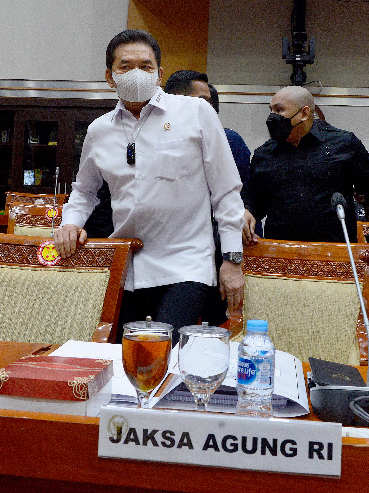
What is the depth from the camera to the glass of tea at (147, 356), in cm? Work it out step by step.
Edges: (148, 316), (144, 407)
Real size parallel to the image plane: about 14.6 cm
Size in pixels = sqrt((148 - 144)^2 + (407 - 316)^2) = 91 px
Focal length: about 470 px
Distance = focal length * real size / size in pixels = 470 * 14.6 / 91 = 75.4 cm
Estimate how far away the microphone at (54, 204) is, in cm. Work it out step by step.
Edges: (58, 166), (52, 237)
Real size parallel to the image plane: about 39.6 cm
Size in pixels = sqrt((58 - 52)^2 + (237 - 166)^2) = 71 px
Distance = focal length * real size / size in pixels = 470 * 39.6 / 71 = 262.1 cm
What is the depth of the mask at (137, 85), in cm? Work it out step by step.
Edges: (111, 76), (158, 76)
Real size parallel to the image plane: about 14.8 cm
Size in pixels = 158 - 111 = 47 px
Distance = focal length * real size / size in pixels = 470 * 14.8 / 47 = 148.0 cm
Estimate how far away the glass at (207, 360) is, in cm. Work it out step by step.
Edges: (205, 321), (203, 411)
Real size parallel to the image plane: about 13.6 cm
Size in pixels = sqrt((205 - 203)^2 + (411 - 321)^2) = 90 px
Distance = focal length * real size / size in pixels = 470 * 13.6 / 90 = 71.0 cm
